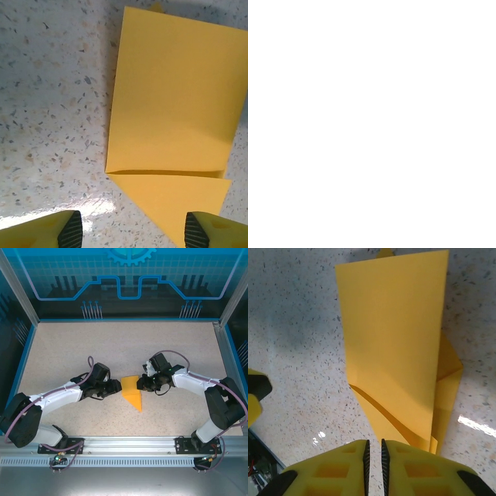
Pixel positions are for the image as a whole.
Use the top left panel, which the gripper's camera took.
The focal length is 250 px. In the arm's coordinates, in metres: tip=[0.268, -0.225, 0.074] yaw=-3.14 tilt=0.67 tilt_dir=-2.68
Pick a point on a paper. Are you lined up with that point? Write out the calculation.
Paper: at (178, 98)
Where the gripper would land if lowered straight down: (69, 172)
Offset right in the picture ~ 0.066 m
Offset up in the picture ~ 0.041 m
Picture right, in the arm's axes = (cos(yaw), sin(yaw)) = (cos(-3.14), sin(-3.14)) = (-1.000, -0.002)
Picture up, in the arm's axes = (-sin(yaw), cos(yaw)) = (0.002, -1.000)
Move = offset right * picture right + offset up * picture up = 0.066 * (-1.000, -0.002) + 0.041 * (0.002, -1.000) = (-0.066, -0.041) m
Target = tip + move = (0.268, -0.225) + (-0.066, -0.041) = (0.202, -0.266) m
Length of the move = sqrt((-0.066)**2 + (-0.041)**2) = 0.078 m
Lined up (within 0.02 m)? 0.078 >= 0.02, so no
